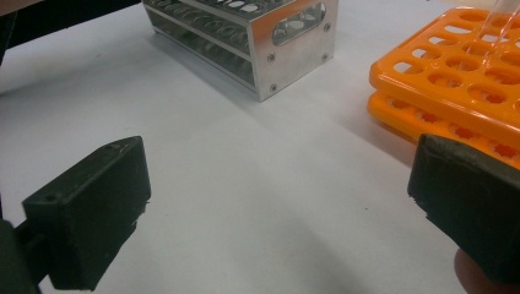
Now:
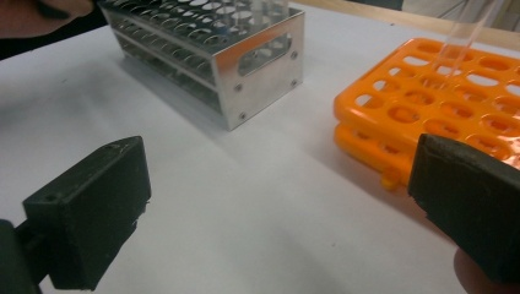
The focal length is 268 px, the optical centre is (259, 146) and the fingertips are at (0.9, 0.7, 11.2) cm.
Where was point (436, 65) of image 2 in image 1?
[480, 33]
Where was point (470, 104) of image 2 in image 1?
[517, 69]
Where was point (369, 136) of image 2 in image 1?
[406, 104]
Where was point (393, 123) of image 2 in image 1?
[432, 89]
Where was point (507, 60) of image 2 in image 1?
out of view
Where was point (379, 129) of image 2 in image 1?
[418, 95]
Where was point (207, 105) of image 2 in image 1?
[238, 77]
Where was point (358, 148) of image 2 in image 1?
[394, 118]
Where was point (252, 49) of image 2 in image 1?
[286, 18]
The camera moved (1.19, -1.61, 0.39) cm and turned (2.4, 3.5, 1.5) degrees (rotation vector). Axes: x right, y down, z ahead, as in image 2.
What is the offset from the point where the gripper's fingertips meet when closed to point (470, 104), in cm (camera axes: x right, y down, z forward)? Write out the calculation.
In image 1: (517, 69)
Lens distortion: small
Without the rotation = (517, 69) rotated by (-2.4, -3.5, -1.5) degrees = (483, 79)
Disparity in y = 79 − 104 = -25 px
Pixels from centre = 79 − 146 = -67 px
Depth = (focal length × move down − pixels from centre × move ahead) / disparity = (268 × (-1.61) − (-67) × 0.39) / (-25) = (-431.48 − (-26.13)) / (-25) = -405.35 / (-25) = 16.2 cm
Right of the camera ≈ 12.9 cm
Down from the camera ≈ -2.6 cm
From the fingertips = (right, down, depth) − fingertips = (12.9, -2.6, 16.2) − (0.9, 0.7, 11.2) = (12.0, -3.3, 5.0) cm
Between the fingers? no
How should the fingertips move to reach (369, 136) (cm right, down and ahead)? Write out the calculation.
In image 1: (406, 104)
Lens distortion: small
Without the rotation = (406, 104) rotated by (-2.4, -3.5, -1.5) degrees = (384, 113)
Disparity in y = 113 − 136 = -23 px
Pixels from centre = 113 − 146 = -33 px
Depth = (focal length × move down − pixels from centre × move ahead) / disparity = (268 × (-1.61) − (-33) × 0.39) / (-23) = (-431.48 − (-12.87)) / (-23) = -418.61 / (-23) = 18.2 cm
Right of the camera = (x − centre x) × depth / focal length = (369 − 259) × 18.2 / 268 = 7.5 cm
Down from the camera = (y − centre y) × depth / focal length = (136 − 146) × 18.2 / 268 = -0.7 cm
From the fingertips = (right, down, depth) − fingertips = (7.5, -0.7, 18.2) − (0.9, 0.7, 11.2) = (6.6, -1.4, 7.0) cm
Between the fingers? no
